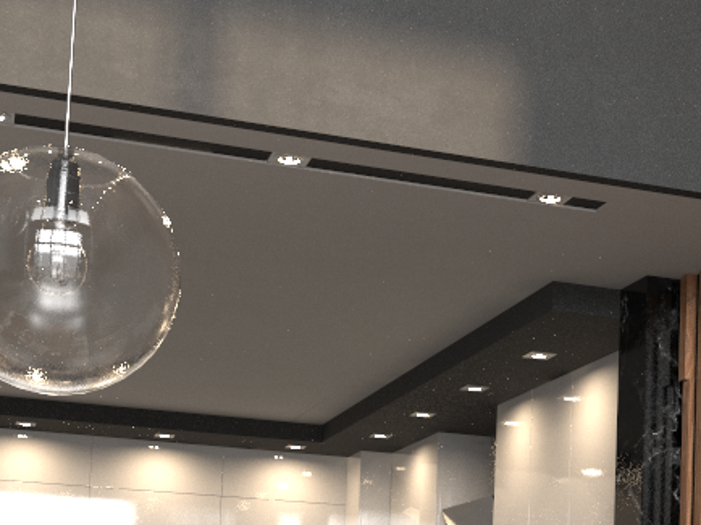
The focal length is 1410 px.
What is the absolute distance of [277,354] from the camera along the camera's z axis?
6.15 m

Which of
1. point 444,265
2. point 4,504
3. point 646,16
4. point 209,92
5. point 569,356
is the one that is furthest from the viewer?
point 4,504

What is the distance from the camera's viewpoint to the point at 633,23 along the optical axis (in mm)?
3948

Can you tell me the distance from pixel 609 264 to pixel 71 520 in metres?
4.28

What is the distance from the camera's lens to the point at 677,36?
13.0 feet

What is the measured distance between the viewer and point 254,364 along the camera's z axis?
6.37m

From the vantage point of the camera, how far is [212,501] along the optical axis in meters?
8.06

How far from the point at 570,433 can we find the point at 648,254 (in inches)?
53.3

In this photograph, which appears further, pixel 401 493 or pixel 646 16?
pixel 401 493

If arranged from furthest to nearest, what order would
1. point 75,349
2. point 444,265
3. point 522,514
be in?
1. point 522,514
2. point 444,265
3. point 75,349

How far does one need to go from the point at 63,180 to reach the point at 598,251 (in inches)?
128

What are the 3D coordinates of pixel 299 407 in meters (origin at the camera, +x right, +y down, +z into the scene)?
(-0.27, 0.75, 7.38)

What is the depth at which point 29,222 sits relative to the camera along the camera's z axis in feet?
4.33

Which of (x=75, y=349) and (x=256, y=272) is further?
(x=256, y=272)

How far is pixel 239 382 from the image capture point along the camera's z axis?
6.79m

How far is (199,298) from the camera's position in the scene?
528 centimetres

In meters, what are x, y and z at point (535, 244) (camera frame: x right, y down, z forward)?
(0.57, -0.05, 4.42)

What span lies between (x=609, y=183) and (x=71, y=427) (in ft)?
15.1

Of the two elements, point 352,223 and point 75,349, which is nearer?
point 75,349

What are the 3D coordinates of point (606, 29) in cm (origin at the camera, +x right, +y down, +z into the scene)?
(68, -61, 392)

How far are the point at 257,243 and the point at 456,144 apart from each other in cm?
104

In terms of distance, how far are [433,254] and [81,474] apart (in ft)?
13.0

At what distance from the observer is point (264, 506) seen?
8131 millimetres
